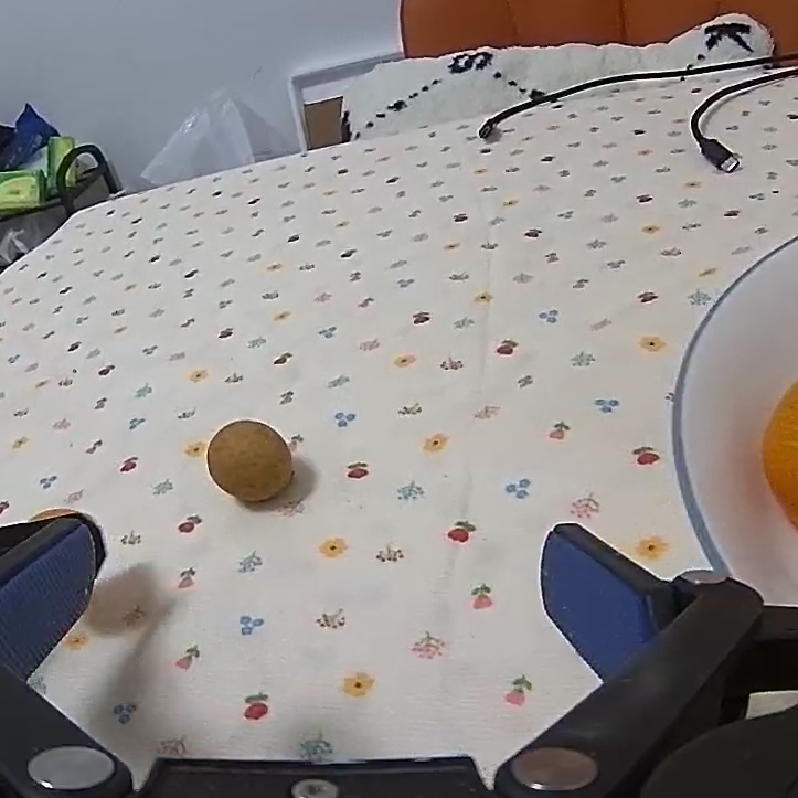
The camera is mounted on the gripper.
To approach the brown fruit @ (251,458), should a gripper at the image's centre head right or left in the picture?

Left.

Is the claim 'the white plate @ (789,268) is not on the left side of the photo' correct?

Yes.

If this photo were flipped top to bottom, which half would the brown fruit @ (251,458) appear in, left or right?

Left.

